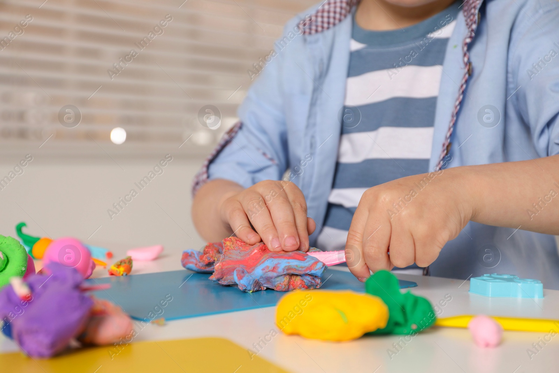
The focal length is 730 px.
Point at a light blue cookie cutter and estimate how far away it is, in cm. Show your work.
Position in the image: (506, 286)
Edge pixels: (469, 283), (543, 289)
Size in the image = √((543 - 469)² + (289 - 283)²) = 74 px
Physical size ≈ 5.2 cm
Distance from the camera = focal length × physical size / size in the image = 730 × 5.2 / 74 = 51.3 cm
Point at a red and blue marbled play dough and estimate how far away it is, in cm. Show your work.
Position in the image: (256, 266)
Edge pixels: (182, 257), (322, 274)
Size in the image = √((322 - 182)² + (274 - 257)²) = 141 px
Physical size ≈ 10.1 cm
Distance from the camera = focal length × physical size / size in the image = 730 × 10.1 / 141 = 52.3 cm
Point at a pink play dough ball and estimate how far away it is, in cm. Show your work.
Position in the image: (70, 255)
Edge pixels: (47, 246), (94, 265)
Size in the image = √((94 - 47)² + (265 - 246)²) = 51 px
Physical size ≈ 3.8 cm
Distance from the camera = focal length × physical size / size in the image = 730 × 3.8 / 51 = 54.4 cm
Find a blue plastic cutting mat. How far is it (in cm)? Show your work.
Position in the image: (198, 294)
Edge pixels: (97, 296), (415, 285)
Size in the image = √((415 - 97)² + (296 - 285)²) = 318 px
Physical size ≈ 22.1 cm
Distance from the camera = focal length × physical size / size in the image = 730 × 22.1 / 318 = 50.7 cm
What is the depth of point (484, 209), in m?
0.544
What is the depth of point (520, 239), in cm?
70.0
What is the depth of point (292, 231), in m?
0.552
